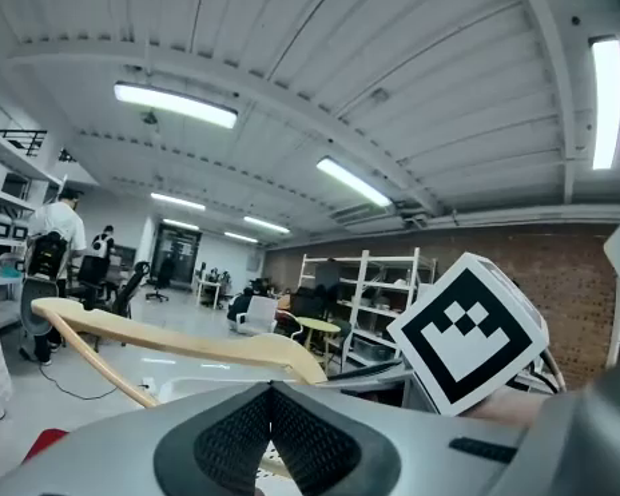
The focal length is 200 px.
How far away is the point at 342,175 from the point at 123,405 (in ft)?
10.332

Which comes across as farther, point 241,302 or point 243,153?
point 241,302

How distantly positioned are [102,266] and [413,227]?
17.422 feet

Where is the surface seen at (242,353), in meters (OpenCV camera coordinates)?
(-0.067, 0.108, 0.180)

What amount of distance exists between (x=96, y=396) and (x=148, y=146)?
3593mm

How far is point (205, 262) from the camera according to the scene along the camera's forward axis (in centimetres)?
488.6

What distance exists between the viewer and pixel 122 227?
12.316ft

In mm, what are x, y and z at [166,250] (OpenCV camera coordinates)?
(-3711, -39, 4471)

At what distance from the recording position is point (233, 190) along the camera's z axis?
13.677ft

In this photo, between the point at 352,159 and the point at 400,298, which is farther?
the point at 400,298

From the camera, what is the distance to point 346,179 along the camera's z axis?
8.356 ft

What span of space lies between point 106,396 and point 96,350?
2.746 feet

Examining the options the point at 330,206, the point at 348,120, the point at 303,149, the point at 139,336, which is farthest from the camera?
the point at 330,206

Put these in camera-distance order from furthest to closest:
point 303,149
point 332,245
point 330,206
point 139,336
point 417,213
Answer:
point 332,245 > point 330,206 > point 417,213 > point 303,149 > point 139,336

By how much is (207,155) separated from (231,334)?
125.82 inches

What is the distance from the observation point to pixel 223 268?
5.129 m

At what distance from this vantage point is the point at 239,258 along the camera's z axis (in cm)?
538.9

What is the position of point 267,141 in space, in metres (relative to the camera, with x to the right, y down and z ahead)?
(-0.521, -1.461, 2.596)

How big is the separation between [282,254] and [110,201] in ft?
16.011

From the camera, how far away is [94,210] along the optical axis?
3.354 metres

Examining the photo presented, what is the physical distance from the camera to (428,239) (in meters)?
3.408

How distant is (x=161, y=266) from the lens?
4.347 m

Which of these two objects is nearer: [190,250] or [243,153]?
[243,153]
